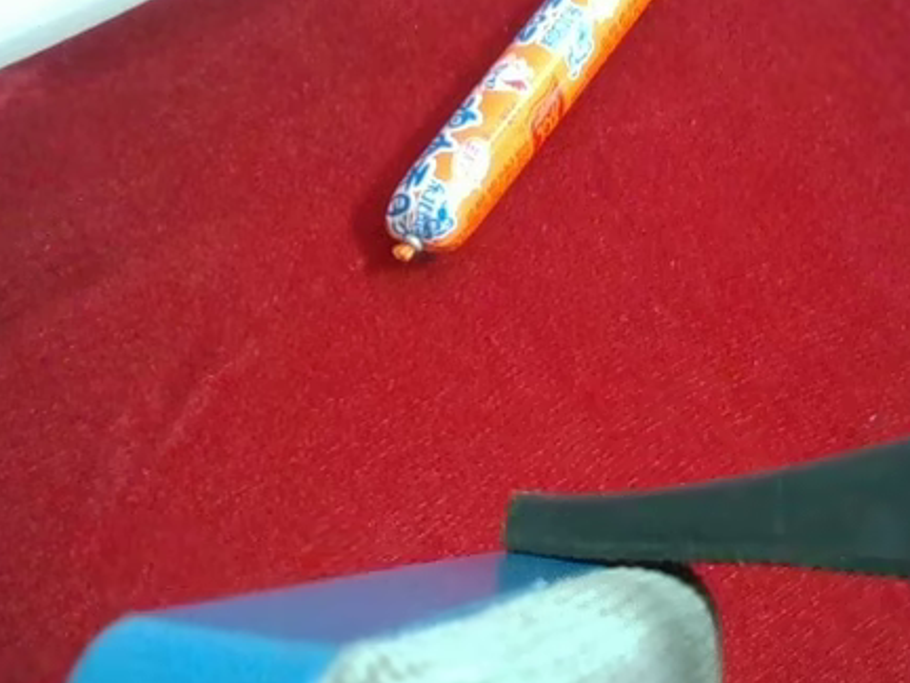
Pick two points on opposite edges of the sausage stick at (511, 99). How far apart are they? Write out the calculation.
Real size ≈ 3.0 cm
Endpoints: (485, 79), (553, 132)
Size in pixels = √((553 − 485)² + (132 − 79)²) = 86 px
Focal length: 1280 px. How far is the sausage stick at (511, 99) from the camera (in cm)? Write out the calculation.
Depth = focal length × real size ÷ size in pixels = 1280 × 3.0 ÷ 86 = 44.7 cm
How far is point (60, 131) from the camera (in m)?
0.408
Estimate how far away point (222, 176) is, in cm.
41.7
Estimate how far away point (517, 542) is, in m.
0.144
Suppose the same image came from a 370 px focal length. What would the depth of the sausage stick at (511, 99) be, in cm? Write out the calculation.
Depth = focal length × real size ÷ size in pixels = 370 × 3.0 ÷ 86 = 12.9 cm
